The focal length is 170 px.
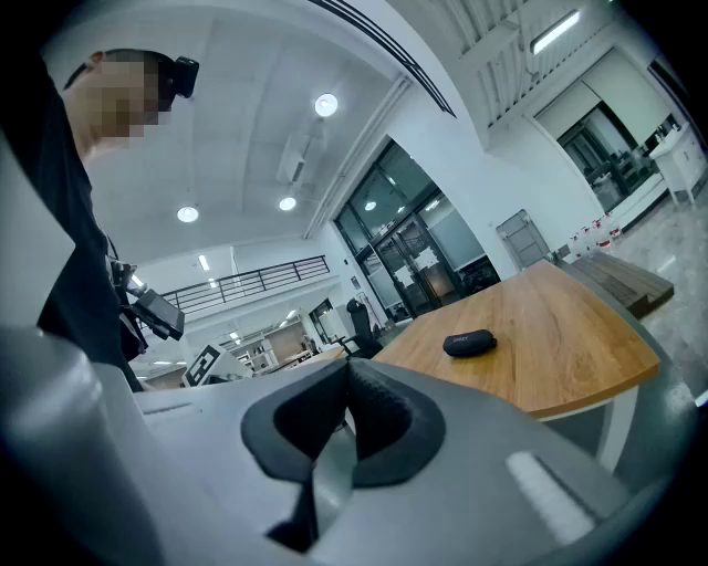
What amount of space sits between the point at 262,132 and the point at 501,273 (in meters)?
5.883

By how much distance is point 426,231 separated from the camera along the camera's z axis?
3655 mm

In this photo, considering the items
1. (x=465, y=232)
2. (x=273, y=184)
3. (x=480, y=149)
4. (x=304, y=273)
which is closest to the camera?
(x=480, y=149)

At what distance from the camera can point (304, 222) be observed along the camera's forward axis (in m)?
6.174

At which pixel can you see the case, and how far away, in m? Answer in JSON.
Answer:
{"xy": [468, 345], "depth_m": 0.383}

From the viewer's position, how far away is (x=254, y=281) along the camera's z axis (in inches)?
179.46

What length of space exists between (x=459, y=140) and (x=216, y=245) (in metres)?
6.693

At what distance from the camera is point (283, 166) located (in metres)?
3.764

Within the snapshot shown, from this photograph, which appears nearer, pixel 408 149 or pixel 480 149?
pixel 480 149

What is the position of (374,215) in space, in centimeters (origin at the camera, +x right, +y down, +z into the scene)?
(68.5, -181.9, 474.6)

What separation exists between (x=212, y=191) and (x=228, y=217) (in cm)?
104.6

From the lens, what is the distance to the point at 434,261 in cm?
371.1

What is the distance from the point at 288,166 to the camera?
3659 mm

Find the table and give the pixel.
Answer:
[564,322]

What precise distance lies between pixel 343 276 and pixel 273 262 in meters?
2.373

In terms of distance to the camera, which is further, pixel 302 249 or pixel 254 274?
pixel 302 249

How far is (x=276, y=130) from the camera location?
3.030 metres

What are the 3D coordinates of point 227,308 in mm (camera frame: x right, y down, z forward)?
(-3144, 823, 3662)

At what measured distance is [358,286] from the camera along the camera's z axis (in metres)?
5.340
